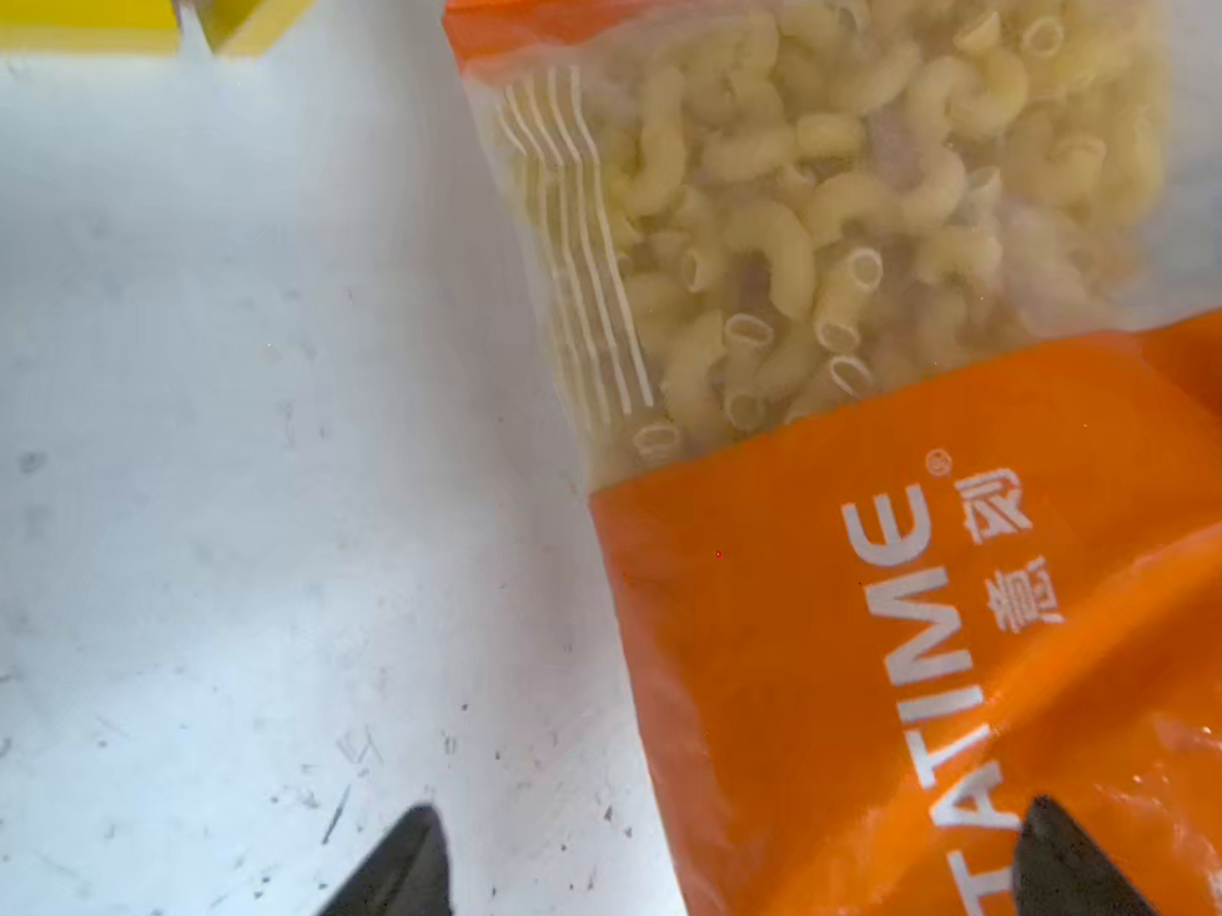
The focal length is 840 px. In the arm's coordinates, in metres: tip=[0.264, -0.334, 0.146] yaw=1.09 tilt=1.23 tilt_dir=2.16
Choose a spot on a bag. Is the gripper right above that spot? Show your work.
Bag: pixel (961, 272)
Where the gripper would land: (181, 843)
Error right in the picture ≈ 0.062 m
Error up in the picture ≈ 0.098 m
Picture right, in the arm's axes = (cos(yaw), sin(yaw)) = (cos(1.09), sin(1.09)) = (0.462, 0.887)
Picture up, in the arm's axes = (-sin(yaw), cos(yaw)) = (-0.887, 0.462)
Move = error right * picture right + error up * picture up = 0.062 * (0.462, 0.887) + 0.098 * (-0.887, 0.462) = (-0.058, 0.100) m
Goal = tip + move = (0.264, -0.334) + (-0.058, 0.100) = (0.206, -0.234) m
Length of the move = sqrt((-0.058)^2 + 0.100^2) = 0.116 m
Lined up (within 0.02 m)? 0.116 >= 0.02, so no
